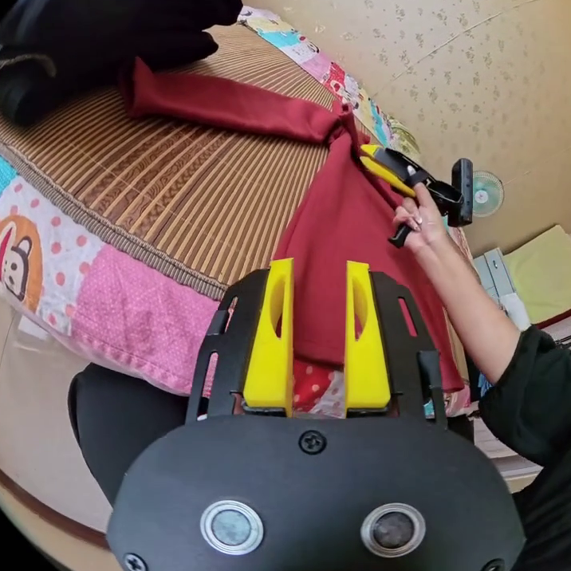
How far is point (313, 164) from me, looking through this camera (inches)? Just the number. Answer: 16.0
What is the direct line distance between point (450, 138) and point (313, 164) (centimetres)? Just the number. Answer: 184.9
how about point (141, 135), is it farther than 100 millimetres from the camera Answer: Yes
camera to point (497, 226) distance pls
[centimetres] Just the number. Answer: 177.9
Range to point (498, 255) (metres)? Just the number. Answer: 1.941
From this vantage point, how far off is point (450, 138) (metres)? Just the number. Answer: 1.276
